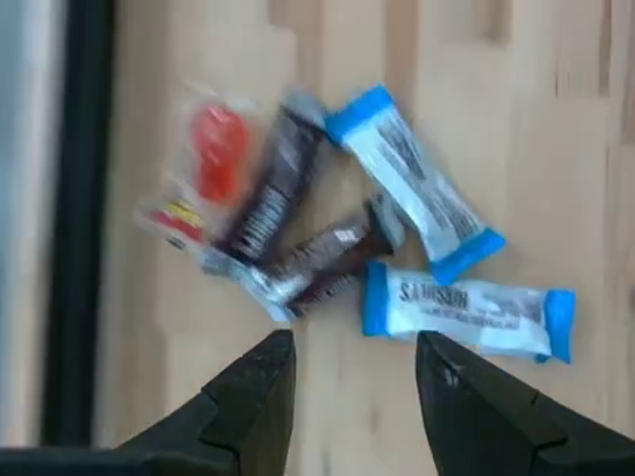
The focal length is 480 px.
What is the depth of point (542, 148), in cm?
22.0
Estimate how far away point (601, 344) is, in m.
0.218
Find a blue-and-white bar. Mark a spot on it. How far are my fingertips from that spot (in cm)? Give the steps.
Where the fingertips would meet: at (361, 356), depth ≈ 11.0 cm
Blue-and-white bar: at (466, 311), depth ≈ 20.4 cm
Forward = object depth - fingertip depth = 20.4 - 11.0 = 9.4 cm
Right of the fingertips ≈ 5.3 cm
Down from the fingertips ≈ -0.2 cm
Distance = √(forward² + right² + down²) = √(9.4² + 5.3² + (-0.2)²) = 10.8 cm
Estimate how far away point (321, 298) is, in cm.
20.8
